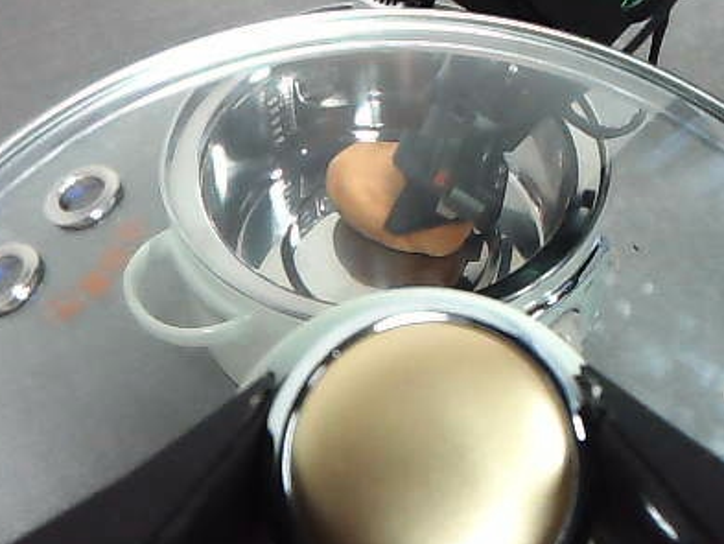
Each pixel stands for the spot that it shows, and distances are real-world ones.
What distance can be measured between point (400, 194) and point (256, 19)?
0.56m

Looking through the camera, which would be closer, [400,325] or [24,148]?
[400,325]

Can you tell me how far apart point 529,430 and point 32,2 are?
77.6 centimetres

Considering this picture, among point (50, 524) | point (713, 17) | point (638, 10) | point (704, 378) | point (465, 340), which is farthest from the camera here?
point (713, 17)

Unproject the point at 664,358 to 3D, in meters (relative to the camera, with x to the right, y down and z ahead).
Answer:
(0.071, 0.020, 0.193)

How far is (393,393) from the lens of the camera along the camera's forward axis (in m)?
0.11

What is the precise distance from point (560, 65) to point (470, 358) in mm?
118

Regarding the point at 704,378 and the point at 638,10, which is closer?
the point at 704,378

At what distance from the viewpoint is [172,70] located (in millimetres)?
203

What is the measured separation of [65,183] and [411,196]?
8.4 centimetres

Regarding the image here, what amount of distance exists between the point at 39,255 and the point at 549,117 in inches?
5.02

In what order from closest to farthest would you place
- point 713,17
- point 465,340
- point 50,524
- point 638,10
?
point 50,524
point 465,340
point 638,10
point 713,17

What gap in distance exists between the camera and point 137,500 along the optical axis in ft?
0.30

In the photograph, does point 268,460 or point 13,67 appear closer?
point 268,460

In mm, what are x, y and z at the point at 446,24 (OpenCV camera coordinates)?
(21, -62, 206)

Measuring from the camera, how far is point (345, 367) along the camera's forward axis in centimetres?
11.0

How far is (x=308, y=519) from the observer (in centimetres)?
10.3

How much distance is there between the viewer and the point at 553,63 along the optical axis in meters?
0.20

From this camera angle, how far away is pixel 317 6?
29.19 inches

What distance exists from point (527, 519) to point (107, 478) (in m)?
0.16

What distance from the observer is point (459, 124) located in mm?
216

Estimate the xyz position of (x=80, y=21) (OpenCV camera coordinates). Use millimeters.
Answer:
(-245, -219, 743)

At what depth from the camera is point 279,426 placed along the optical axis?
115 mm
